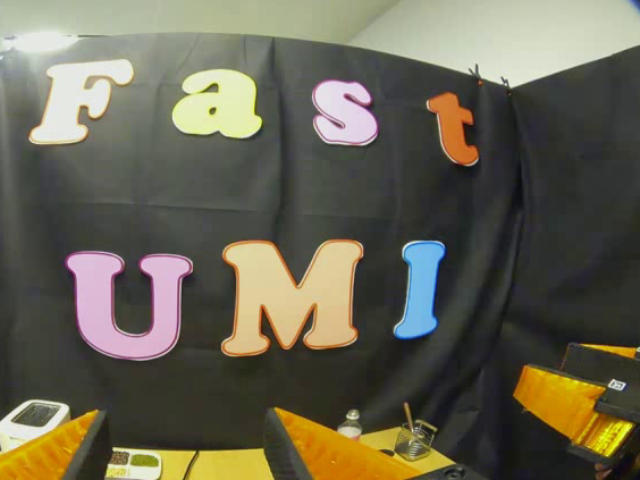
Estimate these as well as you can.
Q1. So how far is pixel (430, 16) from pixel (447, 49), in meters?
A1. 0.359 m

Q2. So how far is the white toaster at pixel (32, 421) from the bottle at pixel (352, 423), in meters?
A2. 0.740 m

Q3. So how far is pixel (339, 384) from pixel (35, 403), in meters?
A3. 0.802 m

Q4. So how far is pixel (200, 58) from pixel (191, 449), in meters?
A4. 1.253 m

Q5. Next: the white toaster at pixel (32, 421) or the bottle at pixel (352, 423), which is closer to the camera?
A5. the white toaster

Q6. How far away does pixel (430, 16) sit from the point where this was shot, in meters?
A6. 1.589 m

